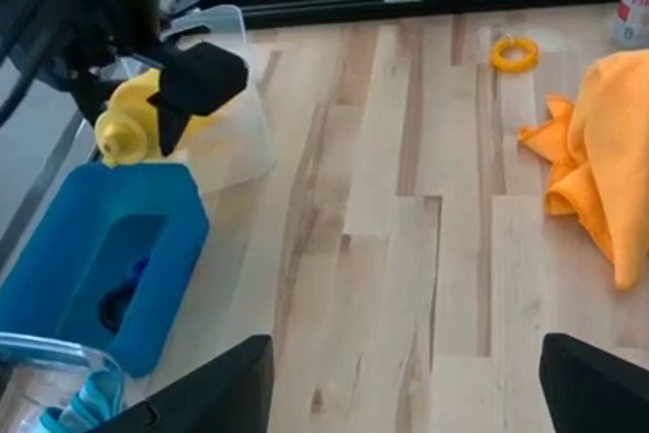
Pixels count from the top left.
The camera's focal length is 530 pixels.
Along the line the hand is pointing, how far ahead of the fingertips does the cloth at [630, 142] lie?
276 mm
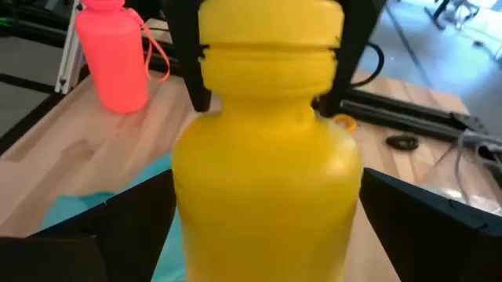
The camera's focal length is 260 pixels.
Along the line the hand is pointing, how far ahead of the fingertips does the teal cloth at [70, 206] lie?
123 mm
